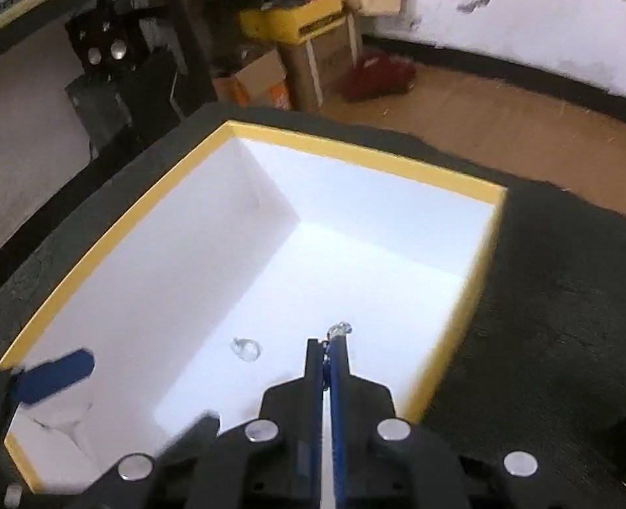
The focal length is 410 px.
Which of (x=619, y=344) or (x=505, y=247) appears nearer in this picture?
(x=619, y=344)

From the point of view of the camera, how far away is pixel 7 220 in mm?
1066

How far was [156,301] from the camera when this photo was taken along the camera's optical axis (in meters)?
0.337

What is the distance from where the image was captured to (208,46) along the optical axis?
4.245 feet

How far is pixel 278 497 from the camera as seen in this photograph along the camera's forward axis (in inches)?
2.55

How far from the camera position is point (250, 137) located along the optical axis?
1.098ft

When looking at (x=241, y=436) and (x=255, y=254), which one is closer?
(x=241, y=436)

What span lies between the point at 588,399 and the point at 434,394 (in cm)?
12.0

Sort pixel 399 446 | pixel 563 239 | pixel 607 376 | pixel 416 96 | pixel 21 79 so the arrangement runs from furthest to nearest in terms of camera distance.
pixel 416 96 → pixel 21 79 → pixel 563 239 → pixel 607 376 → pixel 399 446

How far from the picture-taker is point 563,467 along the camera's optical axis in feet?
0.677

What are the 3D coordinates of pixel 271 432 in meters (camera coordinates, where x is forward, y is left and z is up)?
(0.078, 0.009, -0.037)

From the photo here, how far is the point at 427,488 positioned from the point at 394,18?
169.9 cm

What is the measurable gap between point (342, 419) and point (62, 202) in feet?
4.750

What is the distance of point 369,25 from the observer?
1502 millimetres

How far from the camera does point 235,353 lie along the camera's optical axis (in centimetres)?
31.0

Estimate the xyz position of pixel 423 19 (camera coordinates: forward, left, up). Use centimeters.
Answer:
(133.6, -42.3, 91.9)

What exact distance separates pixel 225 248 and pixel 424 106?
113.0 cm

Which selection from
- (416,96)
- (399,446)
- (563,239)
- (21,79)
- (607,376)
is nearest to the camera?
(399,446)

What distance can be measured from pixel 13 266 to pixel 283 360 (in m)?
1.319

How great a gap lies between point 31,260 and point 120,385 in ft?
0.874

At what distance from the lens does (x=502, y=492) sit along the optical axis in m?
0.059

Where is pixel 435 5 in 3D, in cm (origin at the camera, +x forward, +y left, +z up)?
(125.8, -45.5, 94.1)
